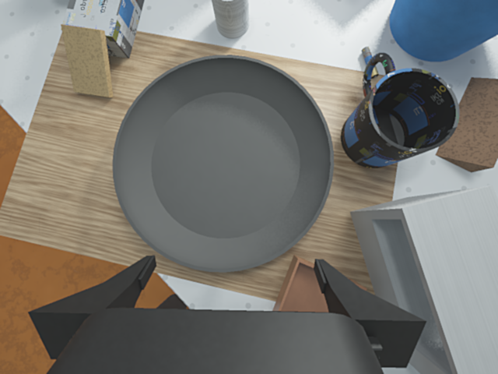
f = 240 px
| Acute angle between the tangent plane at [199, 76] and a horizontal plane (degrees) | 42 |
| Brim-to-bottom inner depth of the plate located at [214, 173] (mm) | 30 |
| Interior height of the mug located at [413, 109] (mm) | 81 |
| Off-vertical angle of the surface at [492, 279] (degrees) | 90 |
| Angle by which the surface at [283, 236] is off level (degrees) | 44 |
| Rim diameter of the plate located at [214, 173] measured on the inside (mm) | 266 |
